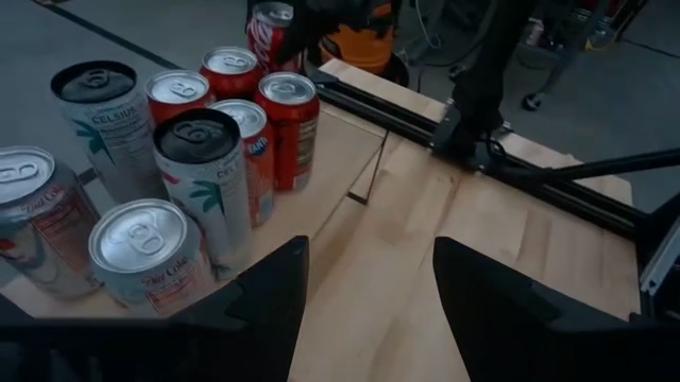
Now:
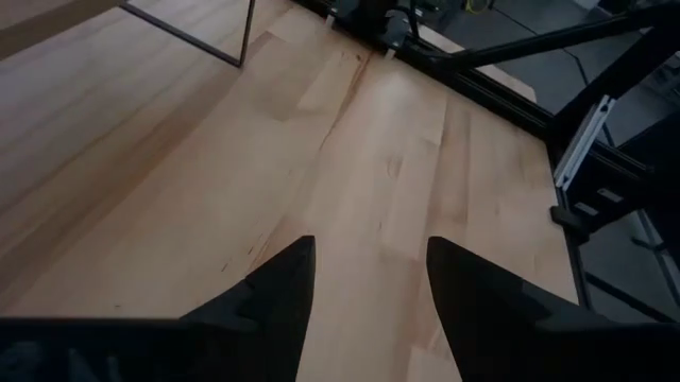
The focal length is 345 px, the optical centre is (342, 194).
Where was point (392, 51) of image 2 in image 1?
[479, 172]
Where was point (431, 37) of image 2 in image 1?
[519, 145]
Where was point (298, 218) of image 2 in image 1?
[403, 320]
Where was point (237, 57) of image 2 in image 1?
[365, 197]
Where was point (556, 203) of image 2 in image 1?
[638, 309]
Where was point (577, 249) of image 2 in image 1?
hidden
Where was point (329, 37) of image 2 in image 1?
[428, 166]
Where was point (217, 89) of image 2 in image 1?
[352, 224]
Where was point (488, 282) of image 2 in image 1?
on the gripper
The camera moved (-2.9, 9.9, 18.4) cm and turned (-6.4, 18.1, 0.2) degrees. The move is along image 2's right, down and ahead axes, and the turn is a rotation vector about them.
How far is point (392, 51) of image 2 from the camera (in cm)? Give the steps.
Same point in image 1: (479, 172)
Lens distortion: small
Without the rotation = (479, 172) rotated by (6.4, -18.1, -0.2) degrees = (364, 135)
Disparity in y = 135 − 51 = 84 px
Pixels from centre = 135 − 194 = -59 px
Depth = (focal length × move down − pixels from centre × move ahead) / disparity = (345 × 9.9 − (-59) × 18.4) / 84 = (3415.5 − (-1085.6)) / 84 = 4501.1 / 84 = 53.6 cm
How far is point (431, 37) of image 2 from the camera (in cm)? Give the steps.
Same point in image 1: (519, 145)
Lens distortion: small
Without the rotation = (519, 145) rotated by (6.4, -18.1, -0.2) degrees = (399, 111)
Disparity in y = 111 − 37 = 74 px
Pixels from centre = 111 − 194 = -83 px
Depth = (focal length × move down − pixels from centre × move ahead) / disparity = (345 × 9.9 − (-83) × 18.4) / 74 = (3415.5 − (-1527.2)) / 74 = 4942.7 / 74 = 66.8 cm
